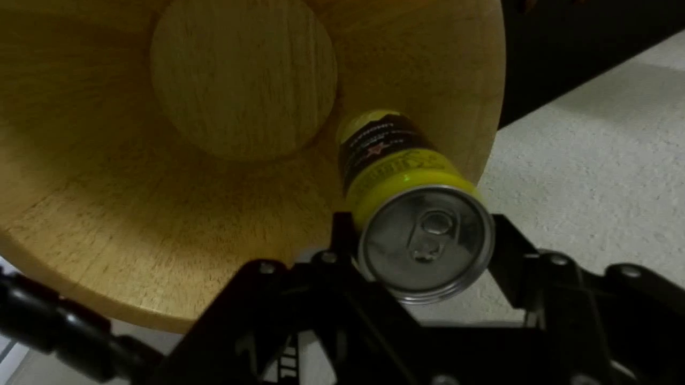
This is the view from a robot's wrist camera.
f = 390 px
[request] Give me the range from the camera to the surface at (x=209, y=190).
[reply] About 0.337 m
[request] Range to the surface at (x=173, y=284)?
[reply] About 0.275 m
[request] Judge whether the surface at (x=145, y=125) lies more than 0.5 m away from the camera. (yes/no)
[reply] No
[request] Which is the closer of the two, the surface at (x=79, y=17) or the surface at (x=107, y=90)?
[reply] The surface at (x=79, y=17)
